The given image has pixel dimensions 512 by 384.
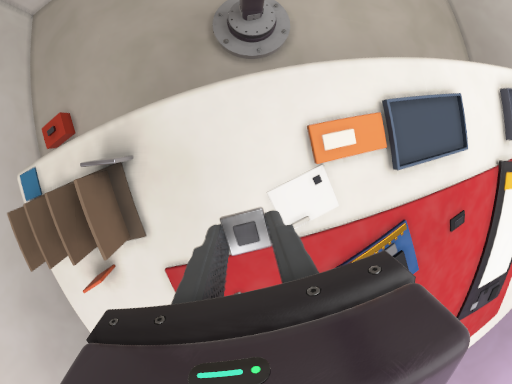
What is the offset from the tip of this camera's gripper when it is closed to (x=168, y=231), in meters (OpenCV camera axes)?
(-0.125, 0.028, 0.147)

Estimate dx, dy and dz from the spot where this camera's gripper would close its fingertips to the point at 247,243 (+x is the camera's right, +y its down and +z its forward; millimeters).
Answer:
(1, 9, -5)

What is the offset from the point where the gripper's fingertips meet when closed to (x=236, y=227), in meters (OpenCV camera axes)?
(-0.007, -0.005, -0.009)

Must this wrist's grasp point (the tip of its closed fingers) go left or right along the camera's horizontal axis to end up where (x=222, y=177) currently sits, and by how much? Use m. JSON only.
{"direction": "left", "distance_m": 0.039}

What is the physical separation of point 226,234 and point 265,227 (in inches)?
1.23

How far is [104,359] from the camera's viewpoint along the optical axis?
0.045 m

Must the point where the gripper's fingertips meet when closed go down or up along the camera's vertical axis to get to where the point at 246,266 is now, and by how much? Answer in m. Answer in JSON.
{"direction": "down", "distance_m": 0.082}

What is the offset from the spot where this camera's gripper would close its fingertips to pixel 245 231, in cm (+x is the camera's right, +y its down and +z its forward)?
(0.0, -0.1, -0.8)

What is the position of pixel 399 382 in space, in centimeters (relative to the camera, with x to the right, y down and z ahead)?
(2.7, 3.6, 2.7)

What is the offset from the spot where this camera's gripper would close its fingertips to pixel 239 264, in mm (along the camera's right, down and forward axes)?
(-17, 79, 156)

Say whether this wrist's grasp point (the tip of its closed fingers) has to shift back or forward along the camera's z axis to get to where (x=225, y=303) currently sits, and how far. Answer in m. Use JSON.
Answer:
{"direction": "back", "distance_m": 0.116}

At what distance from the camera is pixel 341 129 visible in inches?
11.73

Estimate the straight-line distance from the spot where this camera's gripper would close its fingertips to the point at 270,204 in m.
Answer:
0.149

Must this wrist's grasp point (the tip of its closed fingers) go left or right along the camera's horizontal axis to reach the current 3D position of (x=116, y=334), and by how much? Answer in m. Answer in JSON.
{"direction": "left", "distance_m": 0.039}

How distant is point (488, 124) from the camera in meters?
0.316

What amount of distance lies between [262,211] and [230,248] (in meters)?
0.040

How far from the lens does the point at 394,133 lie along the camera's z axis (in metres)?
0.295

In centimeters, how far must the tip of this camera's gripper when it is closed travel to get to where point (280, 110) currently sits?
18.9

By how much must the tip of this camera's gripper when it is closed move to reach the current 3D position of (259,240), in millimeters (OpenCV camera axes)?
(10, 6, -5)

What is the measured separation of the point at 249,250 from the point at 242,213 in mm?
32
